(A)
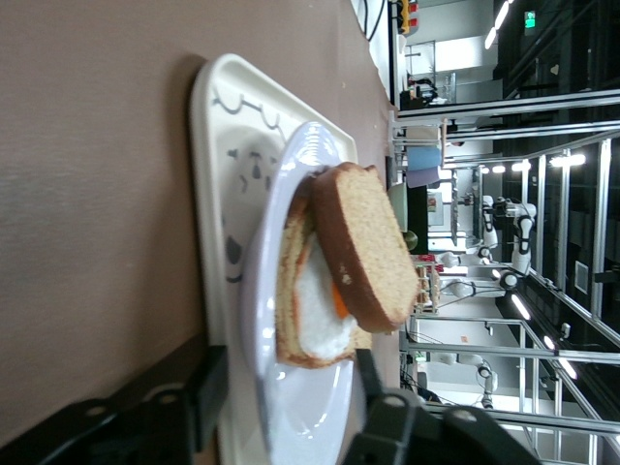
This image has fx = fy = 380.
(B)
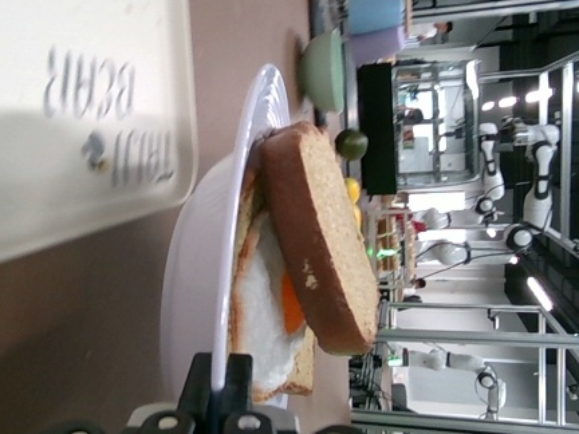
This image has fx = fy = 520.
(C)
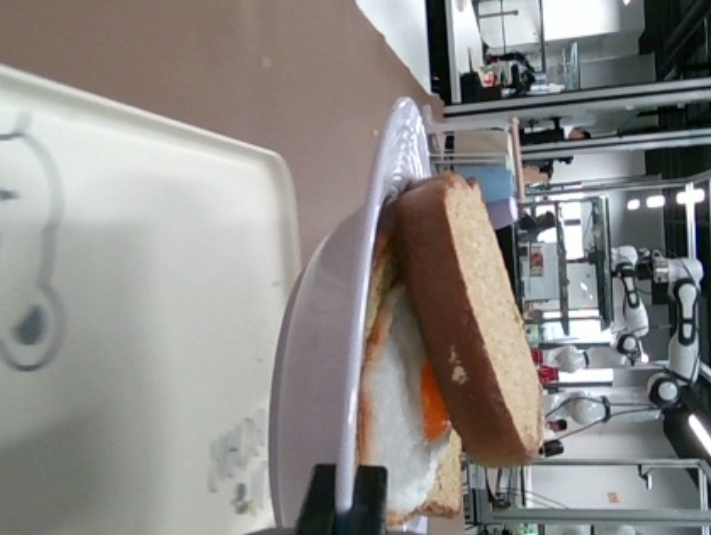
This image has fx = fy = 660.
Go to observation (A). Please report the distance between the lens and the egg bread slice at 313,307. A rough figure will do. 22 cm
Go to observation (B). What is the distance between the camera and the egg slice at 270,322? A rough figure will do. 21 cm
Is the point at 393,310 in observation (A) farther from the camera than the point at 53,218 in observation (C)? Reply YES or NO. NO
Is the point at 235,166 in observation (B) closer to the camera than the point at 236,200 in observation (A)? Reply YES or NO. YES
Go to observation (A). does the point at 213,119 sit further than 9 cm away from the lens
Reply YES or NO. YES
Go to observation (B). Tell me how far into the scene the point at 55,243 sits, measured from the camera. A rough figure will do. 23 cm
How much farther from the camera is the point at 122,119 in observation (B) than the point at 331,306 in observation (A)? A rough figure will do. 5 cm
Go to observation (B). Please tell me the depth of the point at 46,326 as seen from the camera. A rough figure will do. 22 cm
